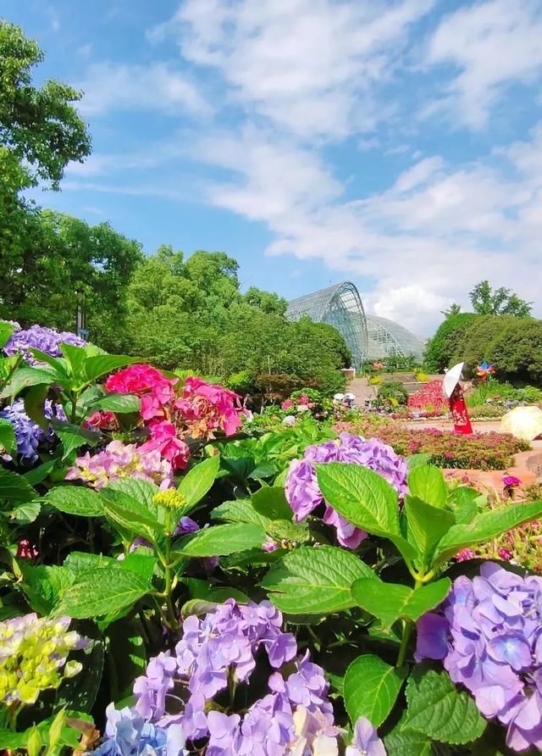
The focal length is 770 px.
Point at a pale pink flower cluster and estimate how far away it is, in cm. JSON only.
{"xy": [121, 466], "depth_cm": 124.4}
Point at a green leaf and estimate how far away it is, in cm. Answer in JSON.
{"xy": [315, 580], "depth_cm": 93.4}
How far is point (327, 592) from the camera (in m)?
0.914
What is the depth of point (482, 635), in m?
0.841
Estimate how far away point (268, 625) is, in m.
0.925
